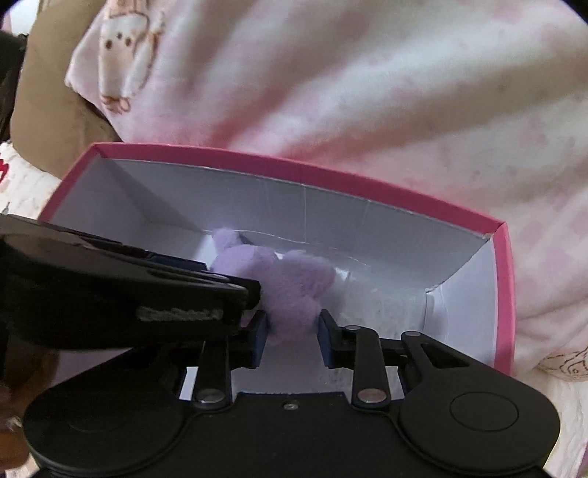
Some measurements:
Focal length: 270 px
State how much farther from the camera the spot at pixel <189, 79> is than the box seen at <499, 294>.
3.5 cm.
How big is the depth gap between the spot at pixel <223, 221> and the spot at pixel <472, 82>?
11.8 cm.
What's the z-distance of the spot at pixel <399, 138> from the camera?
12.5 cm.
Is the spot at pixel <143, 222> nearer the camera than the spot at pixel <377, 92>, or is it the reverse?
The spot at pixel <377, 92>.
